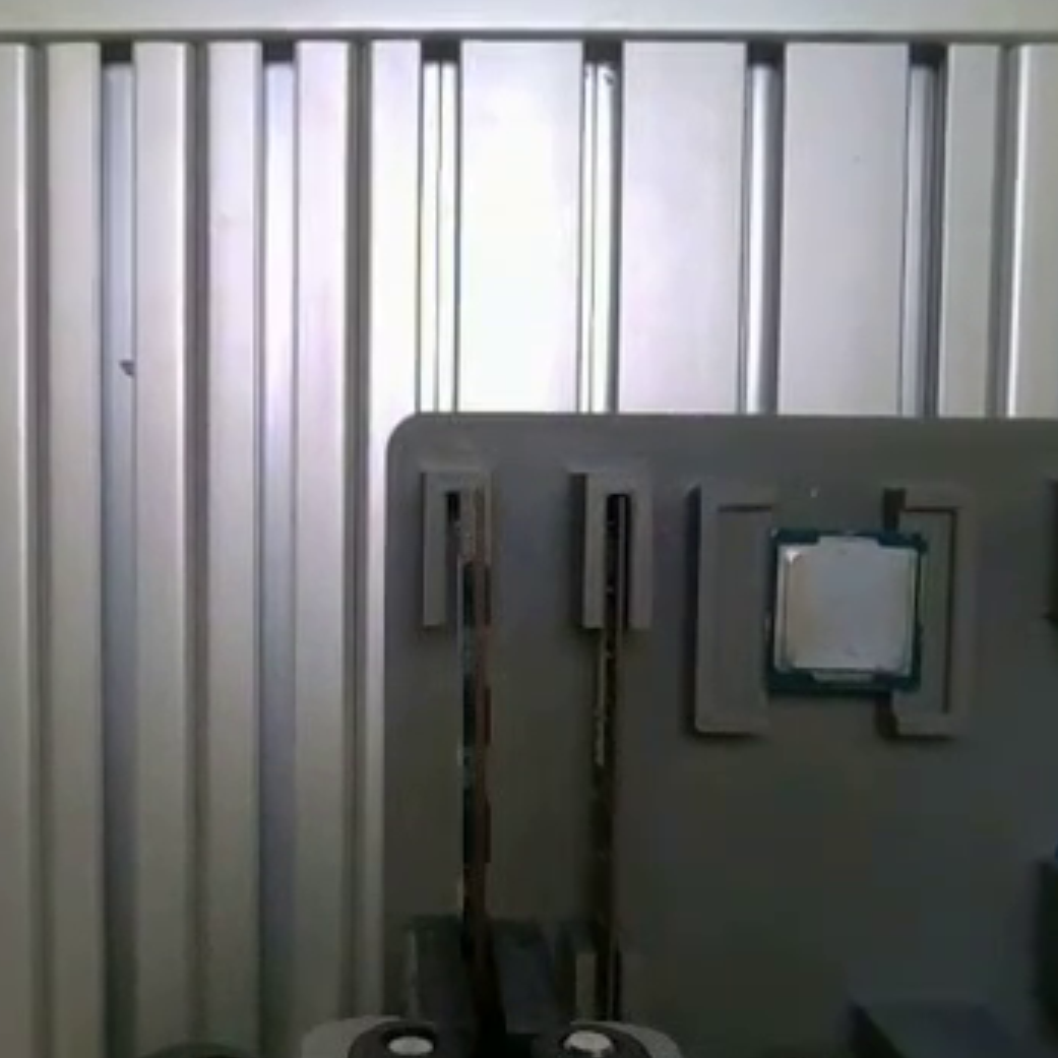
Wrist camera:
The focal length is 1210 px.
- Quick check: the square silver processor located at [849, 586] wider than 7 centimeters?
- nope
